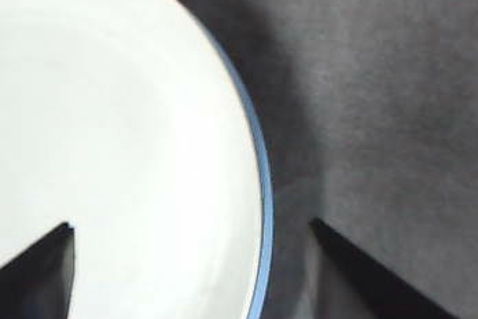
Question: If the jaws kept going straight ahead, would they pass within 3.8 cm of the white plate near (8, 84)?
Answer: no

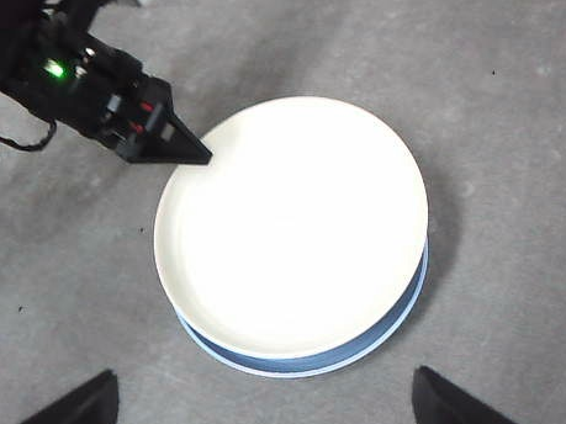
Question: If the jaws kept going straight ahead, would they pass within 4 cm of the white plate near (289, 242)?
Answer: no

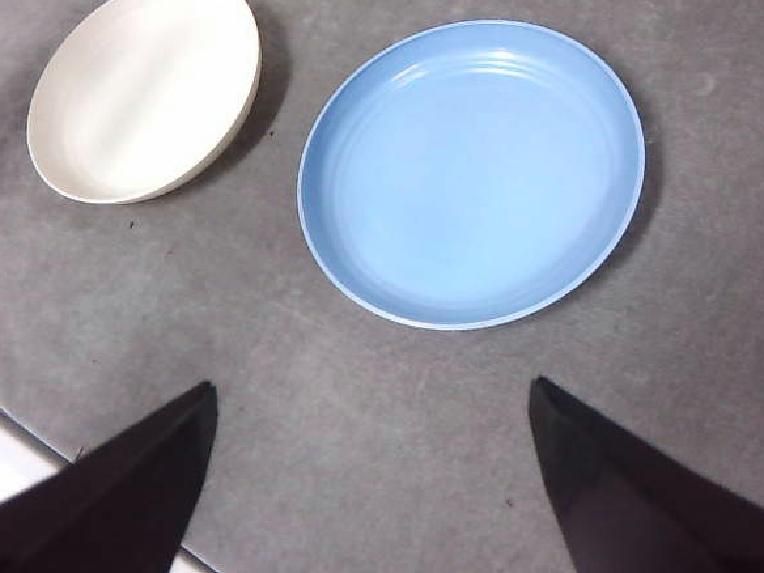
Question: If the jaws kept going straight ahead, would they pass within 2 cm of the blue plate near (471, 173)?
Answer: no

